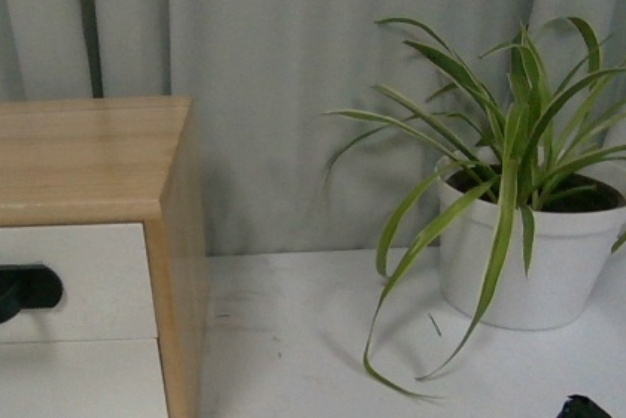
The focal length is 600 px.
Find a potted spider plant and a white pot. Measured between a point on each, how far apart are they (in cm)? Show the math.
Potted spider plant: pixel (507, 200), depth: about 48.3 cm
White pot: pixel (574, 241), depth: about 51.2 cm
Difference across the image: about 7.8 cm
Depth difference = 51.2 - 48.3 = 2.9 cm
Distance = sqrt(difference across the image^2 + depth difference^2) = sqrt(7.8^2 + 2.9^2) = 8.3 cm
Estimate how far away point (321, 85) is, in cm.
61.4
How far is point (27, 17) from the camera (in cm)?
55.2
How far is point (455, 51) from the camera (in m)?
0.60
